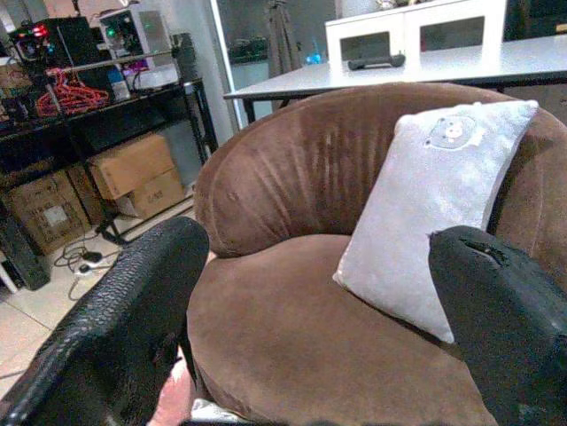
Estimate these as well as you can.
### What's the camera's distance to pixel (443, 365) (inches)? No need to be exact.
23 inches

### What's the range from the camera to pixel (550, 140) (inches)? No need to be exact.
24 inches

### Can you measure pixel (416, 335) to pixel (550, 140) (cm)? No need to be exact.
41 centimetres

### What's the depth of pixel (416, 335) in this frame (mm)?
619 millimetres

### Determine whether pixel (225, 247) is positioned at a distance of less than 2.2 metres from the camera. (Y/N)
Y

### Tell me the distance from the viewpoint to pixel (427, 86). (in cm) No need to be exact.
86 centimetres

